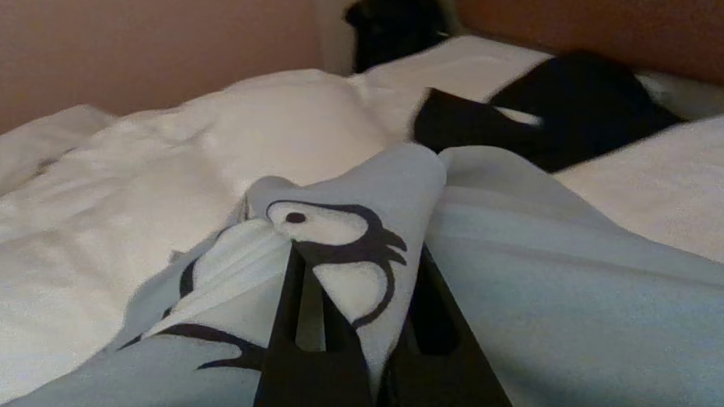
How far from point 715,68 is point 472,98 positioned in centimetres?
41.7

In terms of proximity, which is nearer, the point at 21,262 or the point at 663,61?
the point at 21,262

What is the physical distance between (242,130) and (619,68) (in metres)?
0.730

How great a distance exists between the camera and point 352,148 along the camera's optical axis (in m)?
0.905

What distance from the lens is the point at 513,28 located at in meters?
1.310

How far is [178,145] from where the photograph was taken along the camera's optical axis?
1.008 metres

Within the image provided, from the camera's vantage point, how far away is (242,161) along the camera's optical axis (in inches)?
34.24

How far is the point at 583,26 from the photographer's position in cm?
109.1

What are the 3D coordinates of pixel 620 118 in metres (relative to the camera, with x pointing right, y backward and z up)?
(0.444, -0.908, 0.145)

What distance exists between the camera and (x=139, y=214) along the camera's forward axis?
0.798 metres

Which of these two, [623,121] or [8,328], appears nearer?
[8,328]

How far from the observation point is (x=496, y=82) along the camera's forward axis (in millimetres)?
1160

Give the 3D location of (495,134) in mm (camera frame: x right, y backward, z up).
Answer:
(245, -952, 126)

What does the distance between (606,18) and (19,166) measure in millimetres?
1352

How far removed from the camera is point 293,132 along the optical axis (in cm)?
92.3

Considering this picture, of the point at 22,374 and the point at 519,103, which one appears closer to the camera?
the point at 22,374

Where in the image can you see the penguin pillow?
[518, 330]
